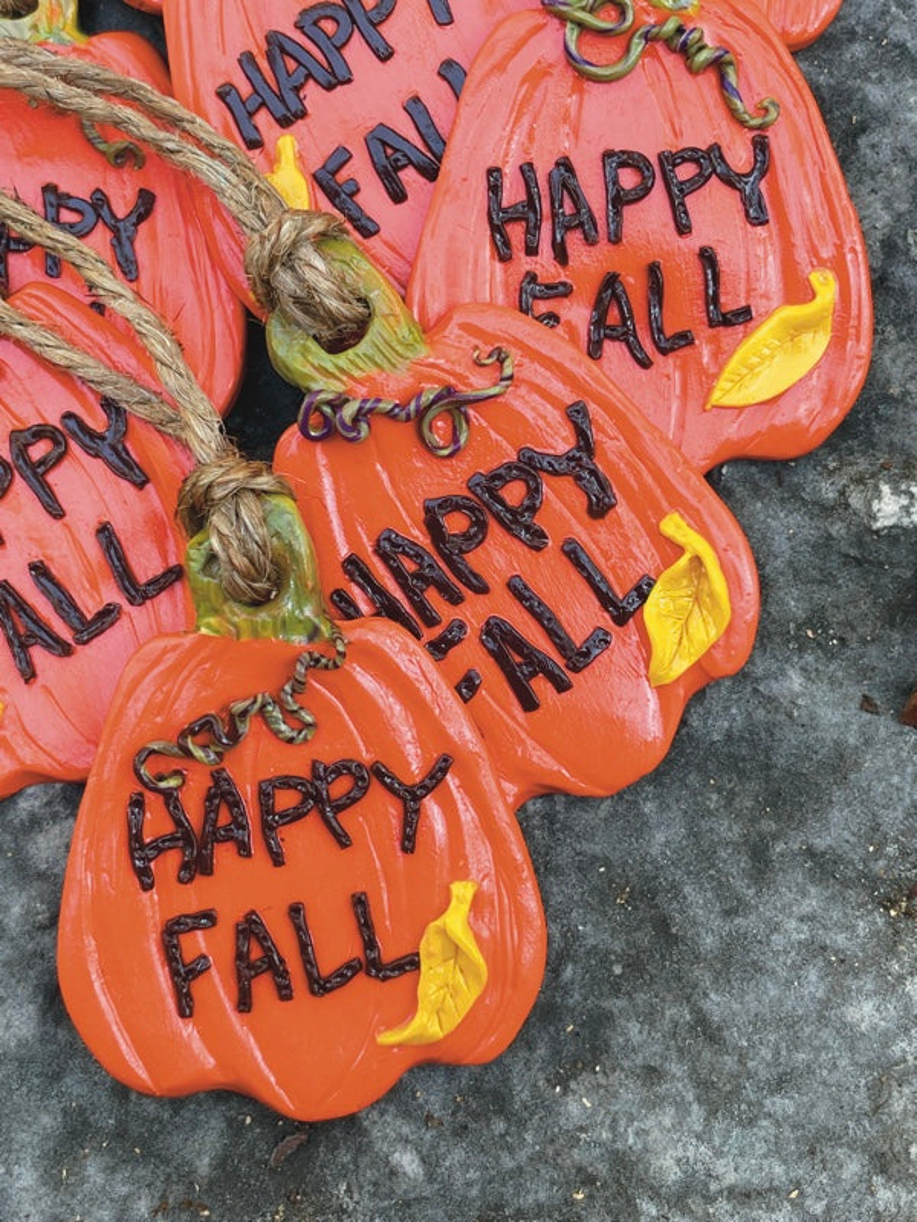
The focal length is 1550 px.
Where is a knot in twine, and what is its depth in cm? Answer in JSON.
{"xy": [236, 523], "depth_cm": 24.4}
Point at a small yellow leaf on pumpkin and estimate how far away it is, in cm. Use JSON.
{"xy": [685, 605], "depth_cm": 25.7}
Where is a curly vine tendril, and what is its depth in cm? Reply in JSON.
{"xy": [240, 723], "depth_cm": 25.0}
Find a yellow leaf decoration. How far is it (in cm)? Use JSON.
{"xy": [445, 975], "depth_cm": 25.0}
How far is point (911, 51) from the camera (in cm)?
28.6
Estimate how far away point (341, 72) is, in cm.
26.2
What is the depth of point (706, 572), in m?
0.254
